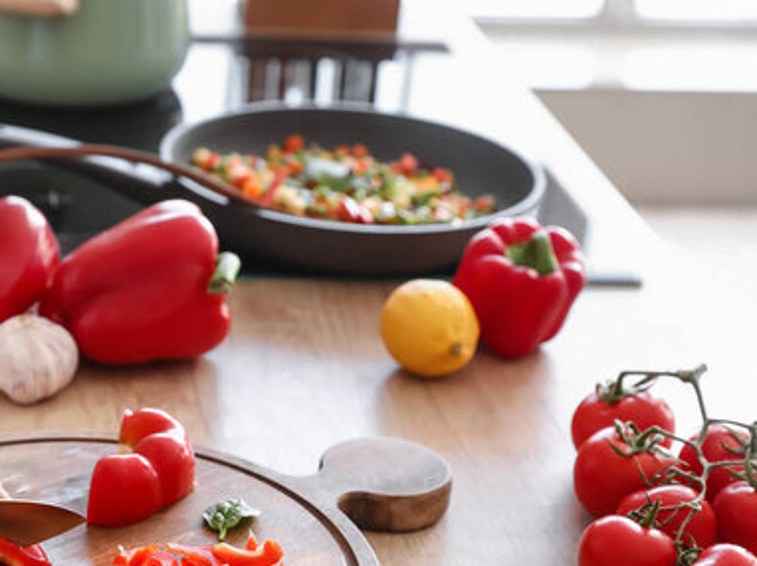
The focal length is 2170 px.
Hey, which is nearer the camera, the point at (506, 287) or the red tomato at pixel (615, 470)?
I'd say the red tomato at pixel (615, 470).
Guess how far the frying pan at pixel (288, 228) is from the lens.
1.40m.
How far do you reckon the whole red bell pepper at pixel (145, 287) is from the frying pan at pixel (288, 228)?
Estimated: 0.15m.
